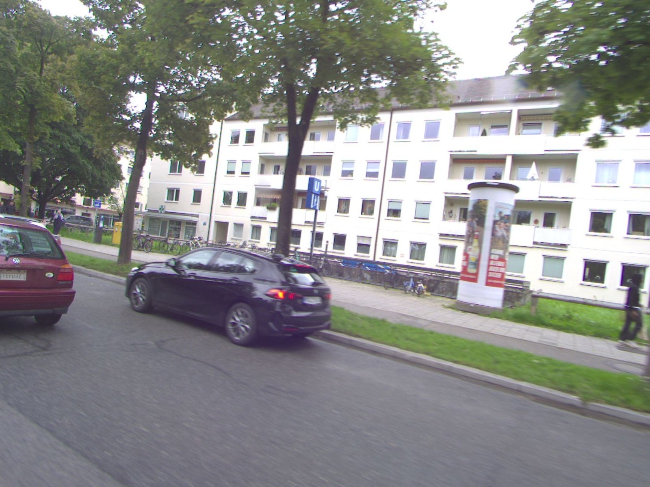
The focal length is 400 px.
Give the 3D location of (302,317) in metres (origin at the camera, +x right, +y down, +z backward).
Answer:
(-0.35, 1.12, -6.31)

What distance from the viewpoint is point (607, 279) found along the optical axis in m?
23.9

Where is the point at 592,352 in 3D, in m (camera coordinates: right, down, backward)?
(5.74, 2.26, -8.53)

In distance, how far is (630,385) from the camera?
600 cm

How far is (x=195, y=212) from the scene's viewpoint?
41566 millimetres

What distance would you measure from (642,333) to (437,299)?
6593 mm

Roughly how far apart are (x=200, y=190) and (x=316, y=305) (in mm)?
37616

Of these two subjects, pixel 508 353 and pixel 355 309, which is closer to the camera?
pixel 508 353

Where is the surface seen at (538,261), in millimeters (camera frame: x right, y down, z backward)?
(13698, 1138, -25702)

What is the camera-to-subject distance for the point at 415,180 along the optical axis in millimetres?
30182

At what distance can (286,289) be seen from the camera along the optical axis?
6.09m

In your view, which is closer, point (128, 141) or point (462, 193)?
point (128, 141)

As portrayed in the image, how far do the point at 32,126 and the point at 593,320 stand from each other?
2200 centimetres

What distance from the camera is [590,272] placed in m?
24.4

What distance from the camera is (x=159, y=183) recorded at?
44.7 metres

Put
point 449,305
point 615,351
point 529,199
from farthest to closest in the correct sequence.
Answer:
point 529,199 > point 449,305 > point 615,351

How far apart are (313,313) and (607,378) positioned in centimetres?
474

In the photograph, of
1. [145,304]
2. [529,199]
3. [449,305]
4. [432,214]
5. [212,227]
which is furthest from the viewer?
[212,227]

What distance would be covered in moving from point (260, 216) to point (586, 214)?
25323 mm

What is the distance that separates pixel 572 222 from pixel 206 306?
2532 centimetres

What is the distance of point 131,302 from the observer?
25.3 ft

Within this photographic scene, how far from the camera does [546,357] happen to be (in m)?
7.39
